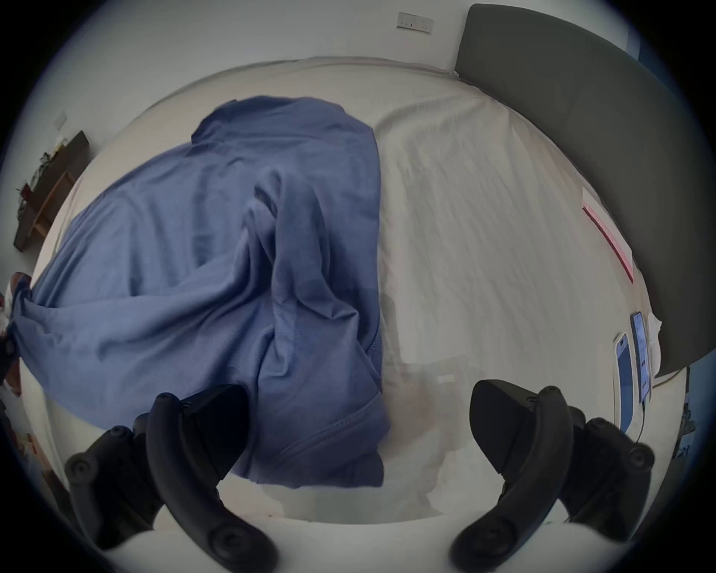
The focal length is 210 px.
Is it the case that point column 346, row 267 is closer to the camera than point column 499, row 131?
Yes

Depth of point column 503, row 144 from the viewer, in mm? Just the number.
253

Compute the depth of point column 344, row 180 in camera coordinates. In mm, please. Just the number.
161

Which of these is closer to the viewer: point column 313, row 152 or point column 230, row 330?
point column 230, row 330

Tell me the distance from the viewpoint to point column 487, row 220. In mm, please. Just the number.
165

